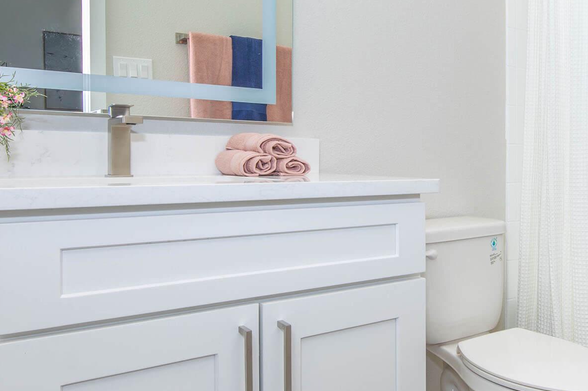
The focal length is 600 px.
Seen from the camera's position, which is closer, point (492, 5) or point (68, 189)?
point (68, 189)

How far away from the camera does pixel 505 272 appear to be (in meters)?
1.99

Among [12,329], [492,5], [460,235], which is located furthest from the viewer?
[492,5]

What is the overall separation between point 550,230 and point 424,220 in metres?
0.81

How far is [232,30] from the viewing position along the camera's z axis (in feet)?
5.24

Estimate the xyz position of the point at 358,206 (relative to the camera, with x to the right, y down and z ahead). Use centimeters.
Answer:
(13, 2, 123)

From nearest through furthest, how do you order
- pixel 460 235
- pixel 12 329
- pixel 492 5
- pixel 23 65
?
1. pixel 12 329
2. pixel 23 65
3. pixel 460 235
4. pixel 492 5

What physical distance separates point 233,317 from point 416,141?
1.02m

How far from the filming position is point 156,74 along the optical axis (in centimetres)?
151

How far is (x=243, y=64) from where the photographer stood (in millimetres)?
1610

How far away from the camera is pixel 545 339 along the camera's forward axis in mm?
1678

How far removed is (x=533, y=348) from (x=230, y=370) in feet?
2.99

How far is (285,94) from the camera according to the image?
1.67 metres

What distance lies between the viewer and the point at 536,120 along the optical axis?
198 centimetres

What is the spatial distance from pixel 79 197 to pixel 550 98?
152 cm

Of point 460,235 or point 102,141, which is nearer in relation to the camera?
point 102,141

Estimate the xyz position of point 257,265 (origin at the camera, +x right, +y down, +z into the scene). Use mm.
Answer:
(-60, 125, 1138)

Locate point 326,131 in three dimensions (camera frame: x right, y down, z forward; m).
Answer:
(0.10, -0.19, 1.76)

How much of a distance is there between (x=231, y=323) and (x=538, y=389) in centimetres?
77

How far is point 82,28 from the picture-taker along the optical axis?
1433mm

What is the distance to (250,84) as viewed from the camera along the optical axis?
5.31ft

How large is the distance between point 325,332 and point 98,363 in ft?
1.32

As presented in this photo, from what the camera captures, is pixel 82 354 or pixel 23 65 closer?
pixel 82 354
